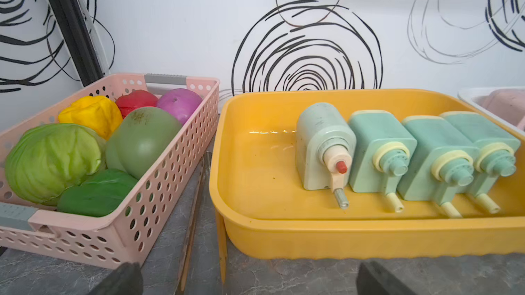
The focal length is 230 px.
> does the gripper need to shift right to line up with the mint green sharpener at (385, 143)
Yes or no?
yes
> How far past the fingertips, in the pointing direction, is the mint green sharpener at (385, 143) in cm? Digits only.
15.9
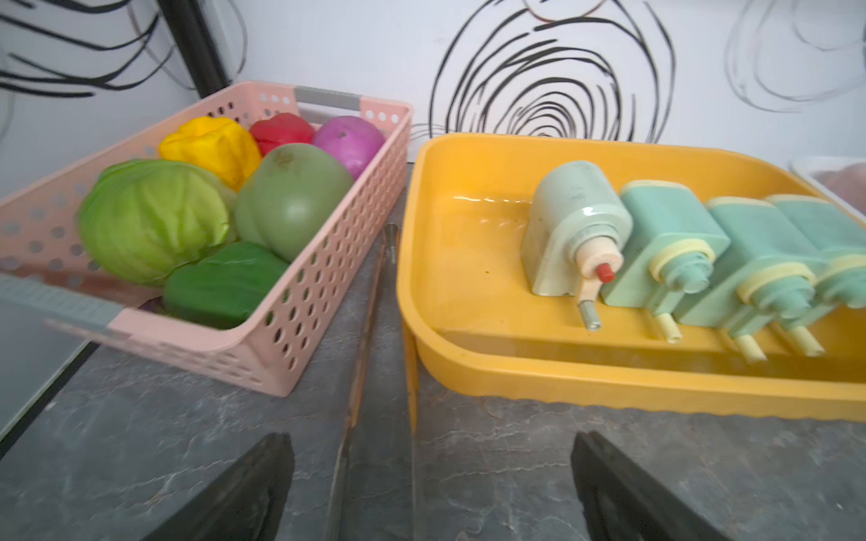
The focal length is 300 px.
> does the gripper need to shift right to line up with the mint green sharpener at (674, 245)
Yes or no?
yes
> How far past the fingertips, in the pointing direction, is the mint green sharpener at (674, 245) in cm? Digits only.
12.6
